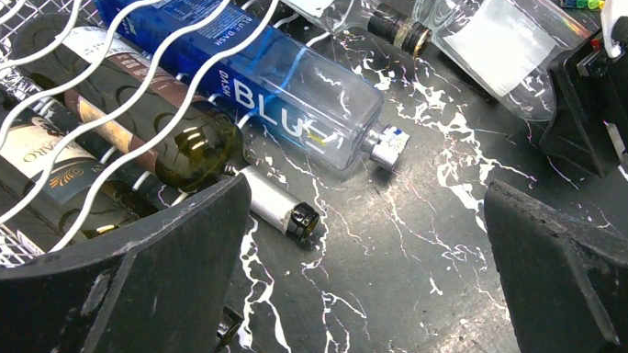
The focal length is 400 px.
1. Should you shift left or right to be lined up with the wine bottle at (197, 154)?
left
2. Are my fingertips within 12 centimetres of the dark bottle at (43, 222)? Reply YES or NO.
NO
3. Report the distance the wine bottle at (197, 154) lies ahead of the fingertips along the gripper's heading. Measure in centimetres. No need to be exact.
around 10 centimetres
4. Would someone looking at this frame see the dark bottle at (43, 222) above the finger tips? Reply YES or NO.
NO
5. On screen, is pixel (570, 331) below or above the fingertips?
below
